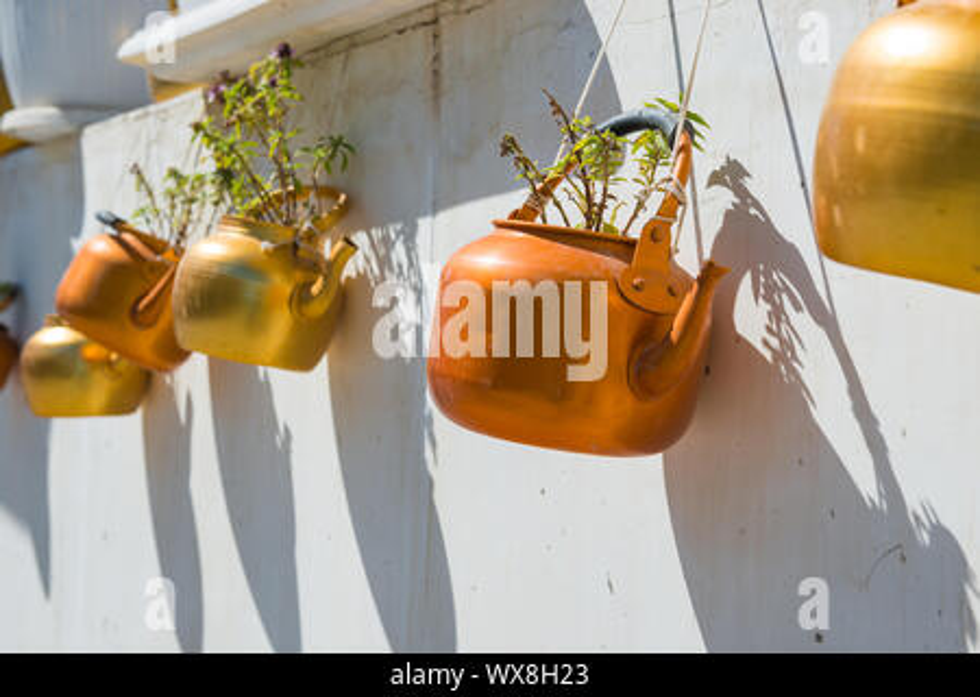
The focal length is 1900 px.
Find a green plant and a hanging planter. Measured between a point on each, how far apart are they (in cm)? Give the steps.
Green plant: at (597, 168), depth ≈ 136.8 cm
Hanging planter: at (589, 290), depth ≈ 130.6 cm
Gap across the image ≈ 9.0 cm
Depth gap = 136.8 − 130.6 = 6.2 cm
Straight-line distance = √(gap across the image² + depth gap²) = √(9.0² + 6.2²) = 10.9 cm
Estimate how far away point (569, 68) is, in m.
1.543
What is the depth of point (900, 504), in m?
1.295
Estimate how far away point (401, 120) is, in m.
1.711
